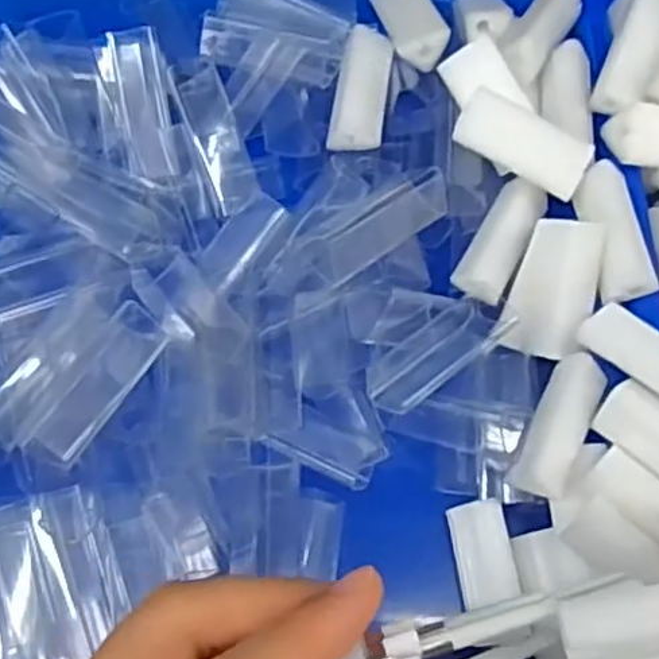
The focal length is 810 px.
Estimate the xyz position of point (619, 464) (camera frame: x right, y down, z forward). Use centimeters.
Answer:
(8.7, 4.1, 24.5)

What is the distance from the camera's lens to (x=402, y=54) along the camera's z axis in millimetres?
313

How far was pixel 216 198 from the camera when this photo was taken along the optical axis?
11.80 inches

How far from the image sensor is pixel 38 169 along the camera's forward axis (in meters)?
0.30

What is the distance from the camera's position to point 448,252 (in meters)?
0.30

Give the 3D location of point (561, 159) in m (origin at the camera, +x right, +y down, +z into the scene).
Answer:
(0.077, -0.056, 0.275)

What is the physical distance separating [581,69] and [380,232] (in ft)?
0.30

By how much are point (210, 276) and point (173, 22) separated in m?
0.12

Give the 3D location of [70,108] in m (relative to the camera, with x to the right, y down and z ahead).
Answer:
(-0.102, -0.087, 0.321)

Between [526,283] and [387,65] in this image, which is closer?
[526,283]

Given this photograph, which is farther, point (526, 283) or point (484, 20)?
point (484, 20)

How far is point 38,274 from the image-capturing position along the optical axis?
305mm

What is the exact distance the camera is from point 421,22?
0.32 metres

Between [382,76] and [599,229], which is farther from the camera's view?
[382,76]

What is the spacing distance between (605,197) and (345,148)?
0.306ft

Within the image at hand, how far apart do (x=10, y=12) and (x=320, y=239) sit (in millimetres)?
159

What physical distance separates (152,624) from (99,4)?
254 mm

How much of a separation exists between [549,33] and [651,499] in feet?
0.57

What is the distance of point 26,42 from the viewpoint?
31.7 centimetres

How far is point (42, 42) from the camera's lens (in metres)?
0.32

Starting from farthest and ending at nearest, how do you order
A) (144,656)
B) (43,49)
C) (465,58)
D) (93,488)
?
1. (43,49)
2. (465,58)
3. (93,488)
4. (144,656)

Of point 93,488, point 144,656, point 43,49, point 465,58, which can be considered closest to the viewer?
point 144,656

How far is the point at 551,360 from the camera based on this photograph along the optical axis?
0.27m
